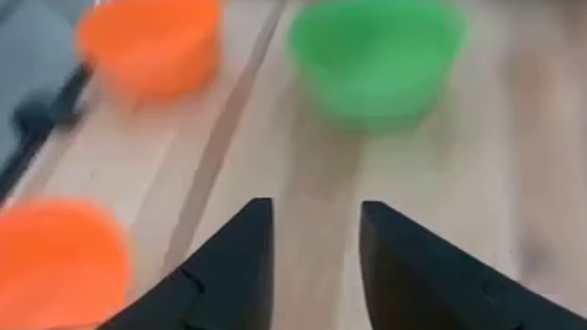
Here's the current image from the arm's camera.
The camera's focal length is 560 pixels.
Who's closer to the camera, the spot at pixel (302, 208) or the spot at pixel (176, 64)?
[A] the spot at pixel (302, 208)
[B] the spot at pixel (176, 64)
A
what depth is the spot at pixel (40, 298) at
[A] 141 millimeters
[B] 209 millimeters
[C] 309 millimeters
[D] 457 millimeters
C
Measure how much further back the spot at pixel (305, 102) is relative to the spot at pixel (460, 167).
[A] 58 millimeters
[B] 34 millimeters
A
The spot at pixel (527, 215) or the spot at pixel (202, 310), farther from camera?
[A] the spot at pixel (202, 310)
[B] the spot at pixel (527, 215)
B
